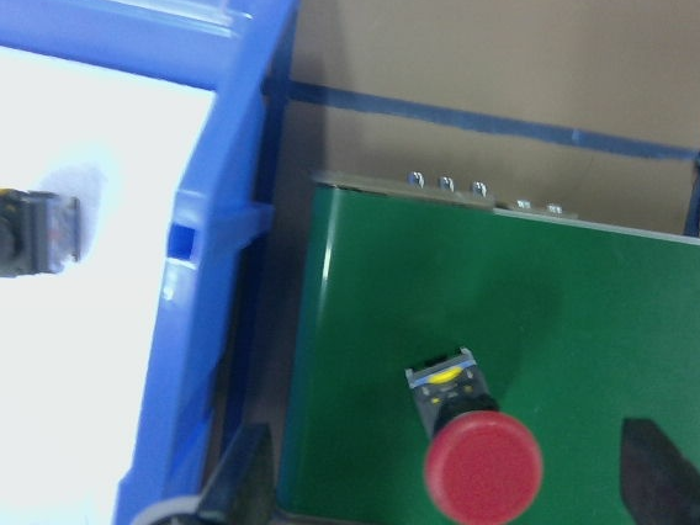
(1) What about the blue bin seen at (157, 19), within 9cm of the jaw tips?
Solution: nope
(2) What's the offset between my fingertips and the red button seen at (483, 463), per axis of my own frame (cm)? No need to be exact.
Solution: right by 2cm, down by 3cm and forward by 4cm
